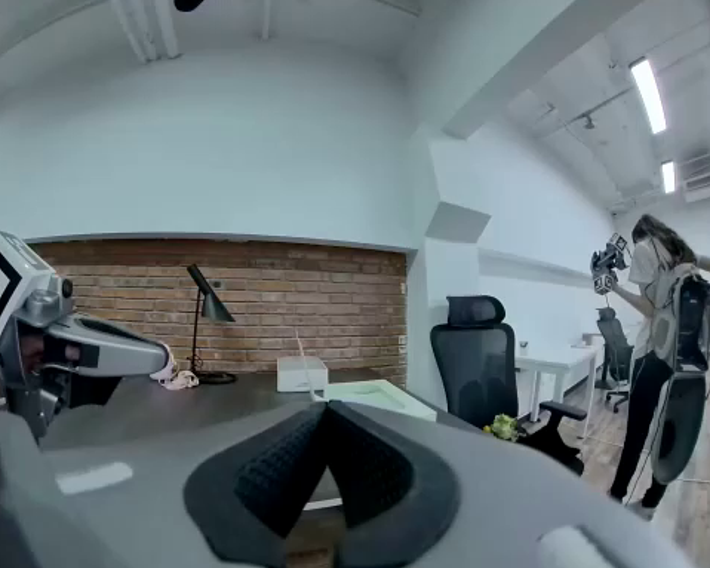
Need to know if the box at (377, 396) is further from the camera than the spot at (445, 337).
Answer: nope
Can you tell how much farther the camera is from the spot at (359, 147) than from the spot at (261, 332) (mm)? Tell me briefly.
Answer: 179 mm.
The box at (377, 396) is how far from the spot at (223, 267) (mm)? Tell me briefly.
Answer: Just about 946 mm.
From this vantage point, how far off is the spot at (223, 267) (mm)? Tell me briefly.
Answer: Close to 1028 mm.
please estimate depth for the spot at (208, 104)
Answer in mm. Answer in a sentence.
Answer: The spot at (208, 104) sits about 938 mm away.
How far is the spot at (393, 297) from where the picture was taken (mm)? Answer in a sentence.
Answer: The depth is 1353 mm.
